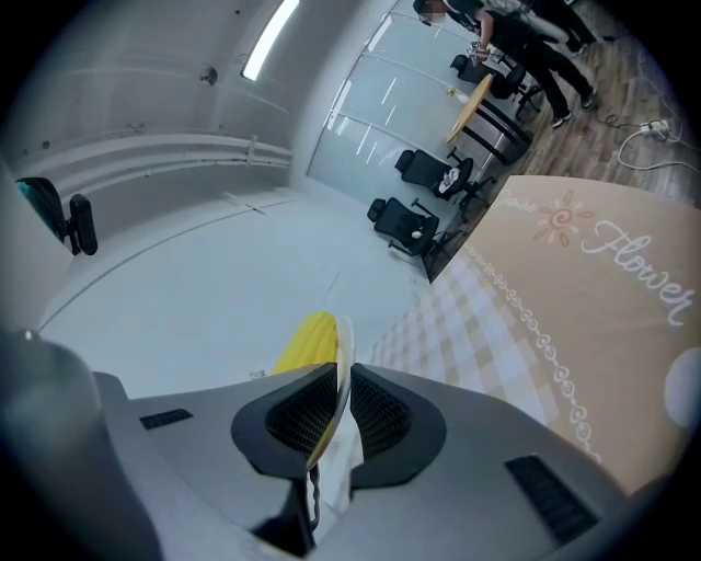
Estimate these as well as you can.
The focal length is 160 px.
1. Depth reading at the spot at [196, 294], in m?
Roughly 0.60 m.
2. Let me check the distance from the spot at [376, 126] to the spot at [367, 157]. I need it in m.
Roughly 0.39 m.
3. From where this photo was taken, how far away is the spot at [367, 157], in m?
Roughly 1.74 m.
